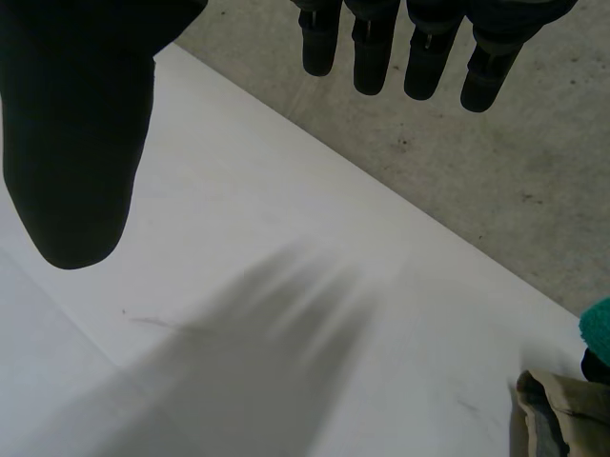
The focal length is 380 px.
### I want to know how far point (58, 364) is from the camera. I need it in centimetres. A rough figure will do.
16 centimetres

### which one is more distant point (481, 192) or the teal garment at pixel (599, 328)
point (481, 192)

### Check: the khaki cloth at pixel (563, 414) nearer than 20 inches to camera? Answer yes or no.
yes

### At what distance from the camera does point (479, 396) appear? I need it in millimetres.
282 millimetres

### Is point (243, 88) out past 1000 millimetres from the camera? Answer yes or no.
no

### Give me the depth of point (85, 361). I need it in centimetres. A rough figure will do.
17 centimetres

